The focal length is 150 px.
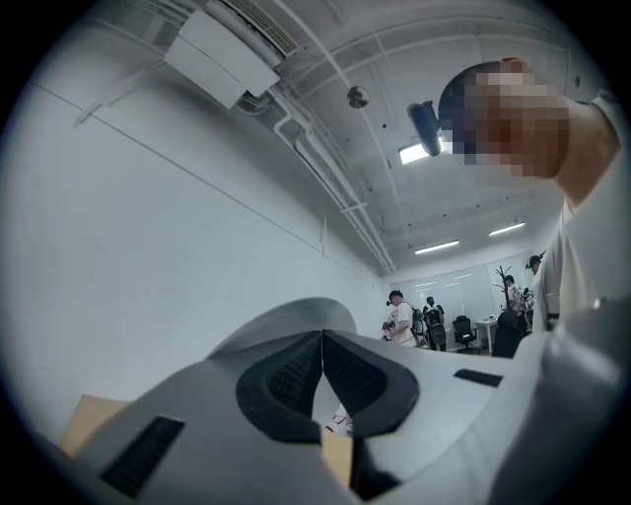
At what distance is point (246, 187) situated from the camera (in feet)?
3.880

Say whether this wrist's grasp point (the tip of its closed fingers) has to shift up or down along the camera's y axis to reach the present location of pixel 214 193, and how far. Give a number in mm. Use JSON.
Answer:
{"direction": "up", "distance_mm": 503}

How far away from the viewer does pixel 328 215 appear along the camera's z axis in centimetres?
250.3

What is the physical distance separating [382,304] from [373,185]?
130.79 inches

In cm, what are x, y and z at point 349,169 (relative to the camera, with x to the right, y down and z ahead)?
(46.4, -125.7, 196.4)

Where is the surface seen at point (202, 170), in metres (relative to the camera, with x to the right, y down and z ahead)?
(-0.847, -0.630, 0.847)

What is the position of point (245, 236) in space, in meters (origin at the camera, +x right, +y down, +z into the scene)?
(-0.556, -0.149, 1.085)

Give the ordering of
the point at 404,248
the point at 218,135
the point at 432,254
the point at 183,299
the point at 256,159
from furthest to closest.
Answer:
the point at 404,248, the point at 432,254, the point at 256,159, the point at 218,135, the point at 183,299

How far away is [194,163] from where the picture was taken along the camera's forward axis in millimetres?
795

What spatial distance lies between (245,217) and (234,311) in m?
0.716

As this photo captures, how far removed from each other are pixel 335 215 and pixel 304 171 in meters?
1.035

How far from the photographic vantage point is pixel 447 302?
3.448m

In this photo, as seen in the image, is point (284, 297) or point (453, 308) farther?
point (453, 308)

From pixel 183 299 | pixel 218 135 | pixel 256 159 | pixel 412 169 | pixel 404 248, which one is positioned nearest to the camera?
pixel 183 299

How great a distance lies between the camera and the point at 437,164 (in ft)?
6.828

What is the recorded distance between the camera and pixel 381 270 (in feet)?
15.722

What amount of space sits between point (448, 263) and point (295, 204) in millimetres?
4816

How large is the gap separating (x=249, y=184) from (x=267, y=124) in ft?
2.944

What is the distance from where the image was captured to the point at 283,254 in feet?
4.564

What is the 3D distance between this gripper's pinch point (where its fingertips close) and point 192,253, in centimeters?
97.5

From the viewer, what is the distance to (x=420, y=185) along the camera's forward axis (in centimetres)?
262.3

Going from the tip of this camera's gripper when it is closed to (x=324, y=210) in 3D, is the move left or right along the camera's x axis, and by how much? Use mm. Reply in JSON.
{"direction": "right", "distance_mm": 113}

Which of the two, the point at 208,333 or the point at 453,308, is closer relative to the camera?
the point at 208,333

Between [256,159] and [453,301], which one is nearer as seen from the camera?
[256,159]

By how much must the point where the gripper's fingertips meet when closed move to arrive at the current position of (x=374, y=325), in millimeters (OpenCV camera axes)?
(1325, 1613, 3088)

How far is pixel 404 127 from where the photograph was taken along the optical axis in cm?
160.3

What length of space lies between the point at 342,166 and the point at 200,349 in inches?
94.15
